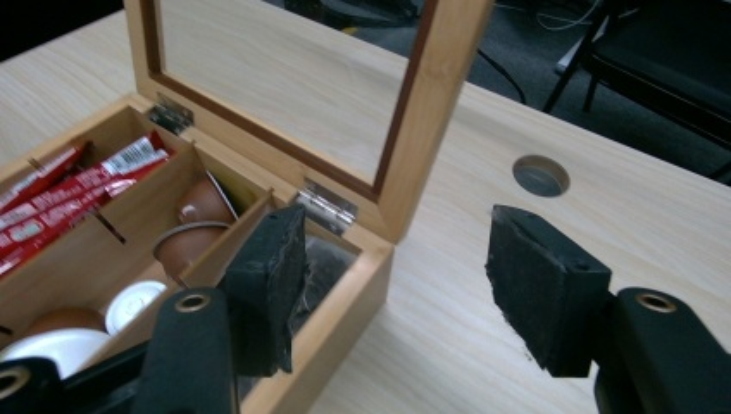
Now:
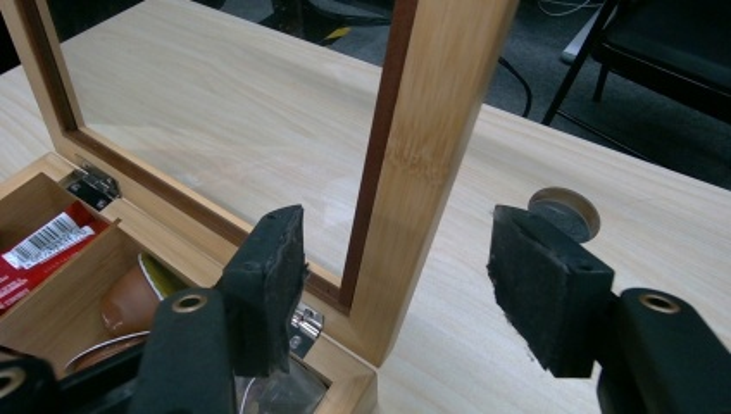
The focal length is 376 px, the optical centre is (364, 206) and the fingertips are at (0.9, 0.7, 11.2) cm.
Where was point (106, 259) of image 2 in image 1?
[180, 172]
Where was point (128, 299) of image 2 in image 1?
[198, 202]
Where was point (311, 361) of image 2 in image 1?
[346, 237]
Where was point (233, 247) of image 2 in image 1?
[289, 158]
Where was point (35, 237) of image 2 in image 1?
[124, 152]
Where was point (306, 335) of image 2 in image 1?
[342, 225]
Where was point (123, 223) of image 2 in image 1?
[198, 143]
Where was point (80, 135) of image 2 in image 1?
[162, 77]
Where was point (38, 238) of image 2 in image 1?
[127, 154]
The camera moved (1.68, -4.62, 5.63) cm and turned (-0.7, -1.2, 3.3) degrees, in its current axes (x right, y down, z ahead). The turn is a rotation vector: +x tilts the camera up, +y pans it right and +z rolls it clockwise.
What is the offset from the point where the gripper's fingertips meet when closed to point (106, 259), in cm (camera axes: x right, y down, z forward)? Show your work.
In image 1: (180, 172)
Lens distortion: small
Without the rotation = (180, 172) rotated by (0.7, 1.2, -3.3) degrees = (188, 178)
Disparity in x = 188 - 106 = 82 px
Pixels from centre = 188 - 364 = -176 px
Depth = (focal length · move right - pixels from centre · move ahead) / disparity = (376 · 1.68 - (-176) · 5.63) / 82 = (631.68 - (-990.88)) / 82 = 1622.56 / 82 = 19.8 cm
Right of the camera ≈ -13.8 cm
Down from the camera ≈ 2.8 cm
Offset = (right, down, depth) - fingertips = (-13.8, 2.8, 19.8) - (0.9, 0.7, 11.2) = (-14.7, 2.1, 8.6) cm
Between the fingers? no
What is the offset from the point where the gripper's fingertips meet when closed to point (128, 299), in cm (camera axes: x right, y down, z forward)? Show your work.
In image 1: (198, 202)
Lens distortion: small
Without the rotation = (198, 202) rotated by (0.7, 1.2, -3.3) degrees = (207, 207)
Disparity in y = 207 - 299 = -92 px
Pixels from centre = 207 - 206 = 1 px
Depth = (focal length · move down - pixels from centre · move ahead) / disparity = (376 · (-4.62) - 1 · 5.63) / (-92) = (-1737.12 - 5.63) / (-92) = -1742.75 / (-92) = 18.9 cm
Right of the camera ≈ -12.0 cm
Down from the camera ≈ 4.7 cm
Offset = (right, down, depth) - fingertips = (-12.0, 4.7, 18.9) - (0.9, 0.7, 11.2) = (-12.9, 4.0, 7.7) cm
Between the fingers? no
